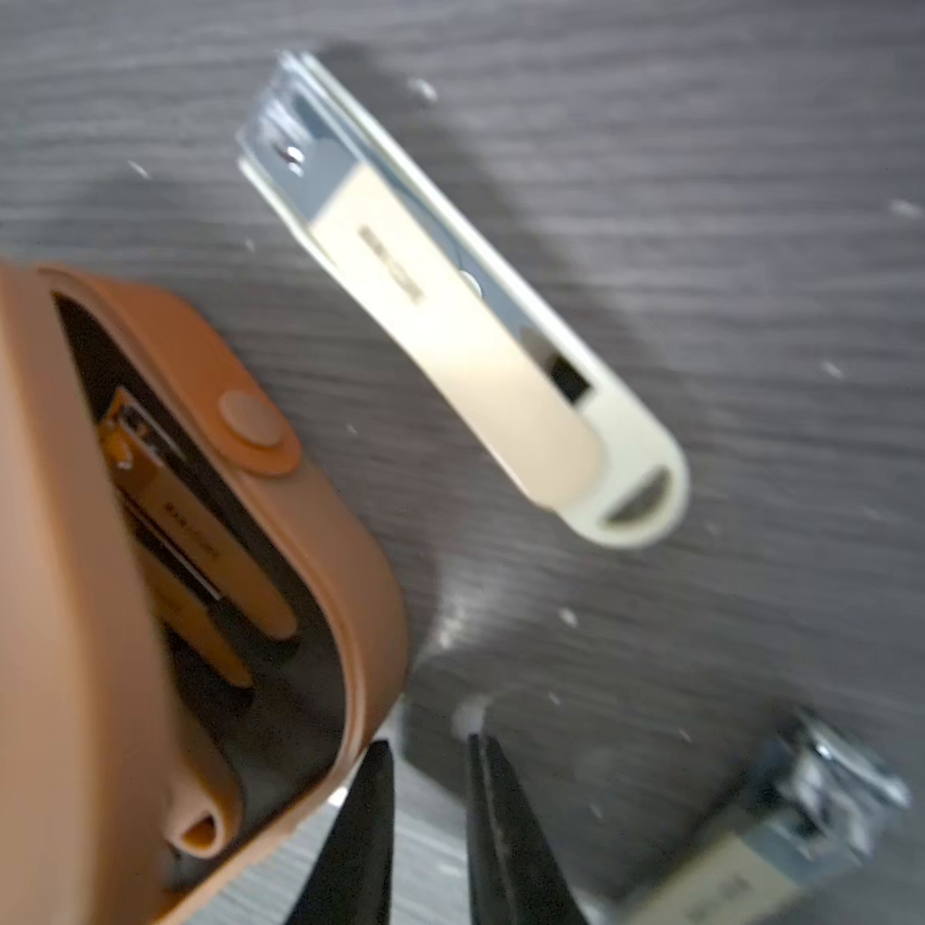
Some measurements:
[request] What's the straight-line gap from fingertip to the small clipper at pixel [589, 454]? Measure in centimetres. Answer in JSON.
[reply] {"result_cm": 6.0}
